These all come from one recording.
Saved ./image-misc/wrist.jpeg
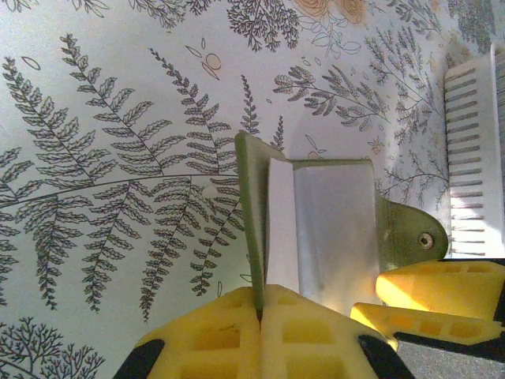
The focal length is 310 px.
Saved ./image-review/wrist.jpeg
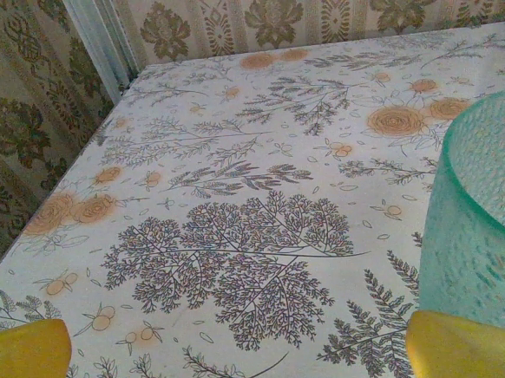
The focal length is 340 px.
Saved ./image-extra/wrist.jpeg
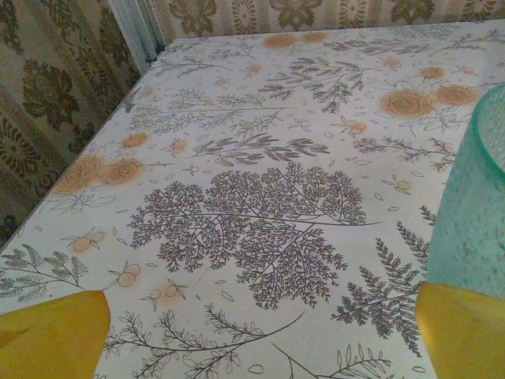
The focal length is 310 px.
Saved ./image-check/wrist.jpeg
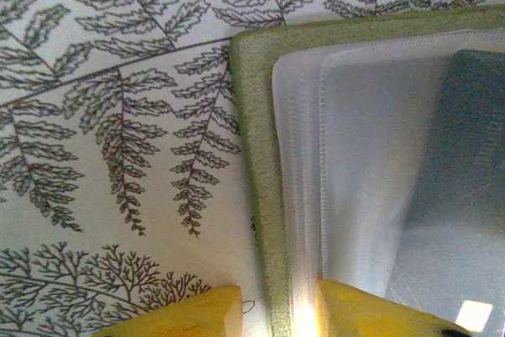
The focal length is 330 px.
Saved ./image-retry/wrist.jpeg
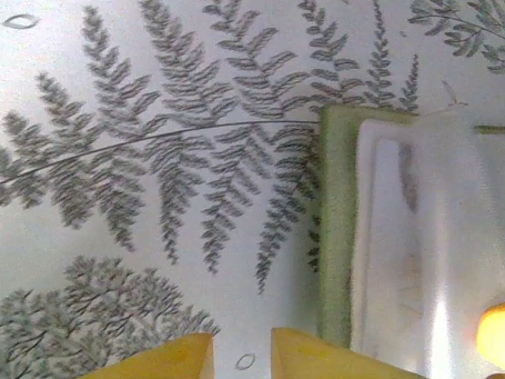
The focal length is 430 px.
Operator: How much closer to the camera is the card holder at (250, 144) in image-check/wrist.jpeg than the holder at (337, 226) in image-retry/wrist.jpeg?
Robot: 5.8 cm.
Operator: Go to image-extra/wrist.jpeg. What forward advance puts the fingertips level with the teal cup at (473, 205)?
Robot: About 1.1 cm.
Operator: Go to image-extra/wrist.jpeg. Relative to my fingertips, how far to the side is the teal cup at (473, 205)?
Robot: Right by 6.3 cm.
